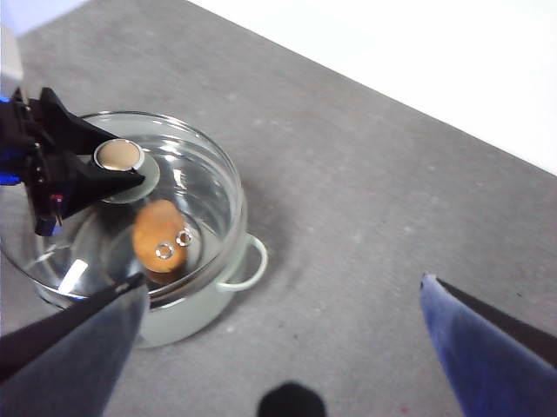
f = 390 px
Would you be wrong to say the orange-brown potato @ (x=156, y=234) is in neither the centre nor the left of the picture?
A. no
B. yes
B
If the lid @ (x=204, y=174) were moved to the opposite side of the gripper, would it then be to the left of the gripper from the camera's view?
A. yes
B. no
B
